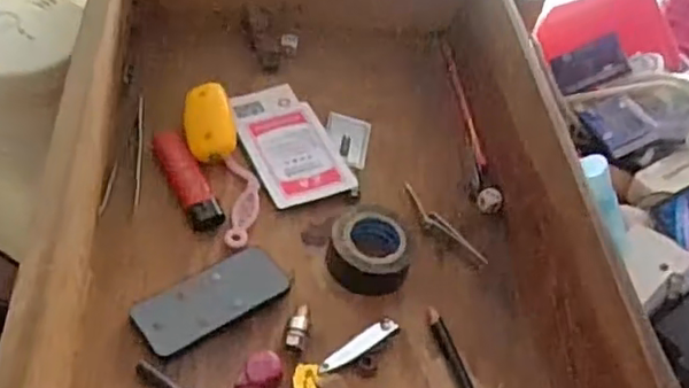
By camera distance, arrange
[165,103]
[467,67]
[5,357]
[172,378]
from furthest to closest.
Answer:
[467,67]
[165,103]
[172,378]
[5,357]

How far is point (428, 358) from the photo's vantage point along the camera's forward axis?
1.369 ft

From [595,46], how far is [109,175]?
0.394m

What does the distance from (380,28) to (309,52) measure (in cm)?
7.1

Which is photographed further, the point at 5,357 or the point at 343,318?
the point at 343,318

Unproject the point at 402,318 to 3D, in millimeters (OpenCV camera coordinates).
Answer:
(34, 73, 430)

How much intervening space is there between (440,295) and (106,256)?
20.2 cm

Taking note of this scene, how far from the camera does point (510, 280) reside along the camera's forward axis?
463mm

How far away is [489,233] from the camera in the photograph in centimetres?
49.0

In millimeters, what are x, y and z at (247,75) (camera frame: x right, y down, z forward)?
(-74, -90, 555)

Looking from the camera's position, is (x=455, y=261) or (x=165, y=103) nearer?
(x=455, y=261)

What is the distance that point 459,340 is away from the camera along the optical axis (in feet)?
1.431

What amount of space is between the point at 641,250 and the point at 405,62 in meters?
0.246

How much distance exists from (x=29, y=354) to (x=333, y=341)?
171 mm

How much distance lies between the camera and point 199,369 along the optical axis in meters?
0.387

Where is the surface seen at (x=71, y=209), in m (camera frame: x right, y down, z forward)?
(-0.132, 0.007, 0.354)

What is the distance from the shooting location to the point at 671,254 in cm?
43.9

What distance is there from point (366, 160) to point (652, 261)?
0.655 feet

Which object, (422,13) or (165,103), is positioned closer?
(165,103)

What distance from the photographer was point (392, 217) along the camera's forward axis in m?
0.446

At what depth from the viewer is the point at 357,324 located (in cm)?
42.2

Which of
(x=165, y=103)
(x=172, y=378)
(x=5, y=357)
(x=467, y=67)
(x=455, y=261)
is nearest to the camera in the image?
(x=5, y=357)

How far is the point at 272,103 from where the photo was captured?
0.528 metres
